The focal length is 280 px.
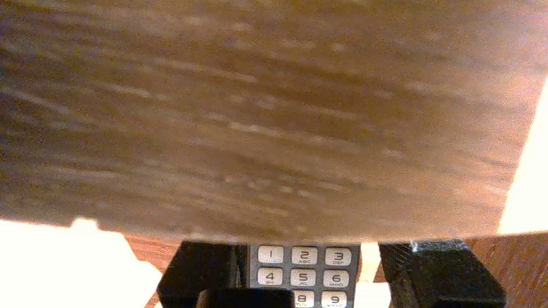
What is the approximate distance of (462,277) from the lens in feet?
0.244

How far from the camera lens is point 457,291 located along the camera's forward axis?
0.072 meters

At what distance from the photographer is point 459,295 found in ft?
0.232

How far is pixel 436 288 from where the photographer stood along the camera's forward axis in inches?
2.91

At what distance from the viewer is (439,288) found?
74 millimetres

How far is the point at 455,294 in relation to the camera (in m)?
0.071

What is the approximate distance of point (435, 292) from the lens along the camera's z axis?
7.3 centimetres

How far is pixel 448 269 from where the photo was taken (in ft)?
0.253
